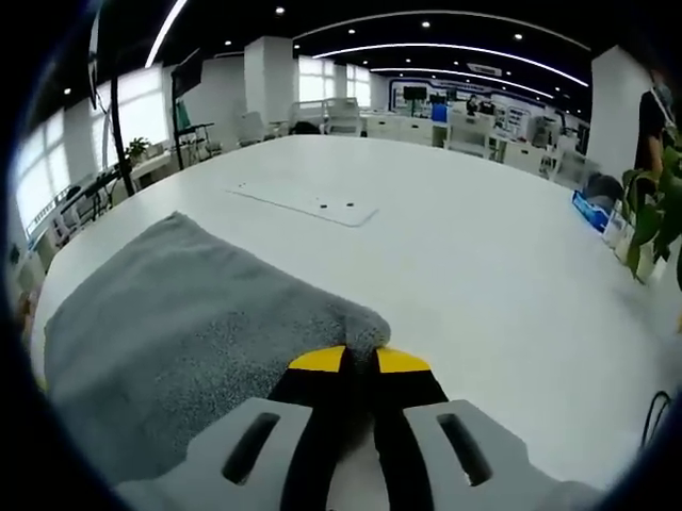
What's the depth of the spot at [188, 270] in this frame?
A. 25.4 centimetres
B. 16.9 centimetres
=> B
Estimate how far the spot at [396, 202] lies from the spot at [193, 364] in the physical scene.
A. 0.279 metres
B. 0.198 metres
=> A
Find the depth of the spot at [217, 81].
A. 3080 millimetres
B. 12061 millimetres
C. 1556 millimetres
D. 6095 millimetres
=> A
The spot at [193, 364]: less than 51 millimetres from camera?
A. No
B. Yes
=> A
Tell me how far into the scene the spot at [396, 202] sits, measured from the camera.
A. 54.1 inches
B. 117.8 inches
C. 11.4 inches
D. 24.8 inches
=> C
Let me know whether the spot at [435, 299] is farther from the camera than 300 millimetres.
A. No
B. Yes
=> A
